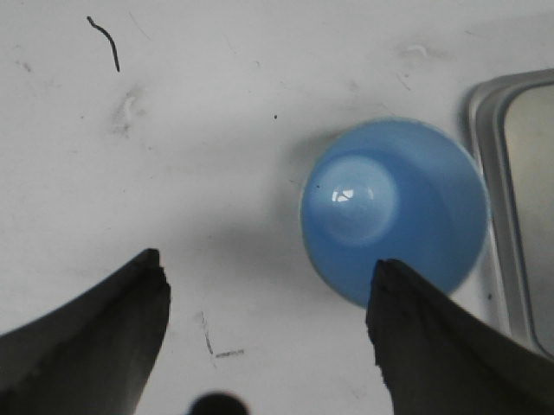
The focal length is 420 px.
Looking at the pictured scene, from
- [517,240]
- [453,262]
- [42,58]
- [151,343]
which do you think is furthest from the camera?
[42,58]

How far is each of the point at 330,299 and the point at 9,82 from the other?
223 mm

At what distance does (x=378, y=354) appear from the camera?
0.367ft

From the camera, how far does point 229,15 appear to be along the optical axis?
0.247 meters

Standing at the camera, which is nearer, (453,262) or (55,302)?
(453,262)

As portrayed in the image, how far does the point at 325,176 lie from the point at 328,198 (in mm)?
13

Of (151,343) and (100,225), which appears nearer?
(151,343)

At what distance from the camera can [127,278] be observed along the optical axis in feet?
0.313

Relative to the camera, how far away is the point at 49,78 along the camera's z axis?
0.244m

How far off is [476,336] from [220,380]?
20.4cm

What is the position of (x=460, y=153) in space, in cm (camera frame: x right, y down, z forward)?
(7.5, -1.4, 17.4)

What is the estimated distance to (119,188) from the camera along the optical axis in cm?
24.6

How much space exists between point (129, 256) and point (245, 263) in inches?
2.64

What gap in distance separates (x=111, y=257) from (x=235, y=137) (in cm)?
10.0

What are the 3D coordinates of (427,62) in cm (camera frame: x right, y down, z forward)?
(8.7, -7.3, 24.8)

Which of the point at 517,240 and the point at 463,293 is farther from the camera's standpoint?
the point at 463,293

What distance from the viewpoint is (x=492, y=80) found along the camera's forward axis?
0.766 feet

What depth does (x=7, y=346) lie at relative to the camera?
68 millimetres

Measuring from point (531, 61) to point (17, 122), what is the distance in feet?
0.973

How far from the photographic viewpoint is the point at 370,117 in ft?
0.817

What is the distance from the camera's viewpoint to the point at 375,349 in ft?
0.376

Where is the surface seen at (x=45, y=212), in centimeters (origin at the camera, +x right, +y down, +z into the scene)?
(-13.3, 1.4, 24.5)

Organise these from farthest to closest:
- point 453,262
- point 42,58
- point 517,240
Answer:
point 42,58, point 517,240, point 453,262
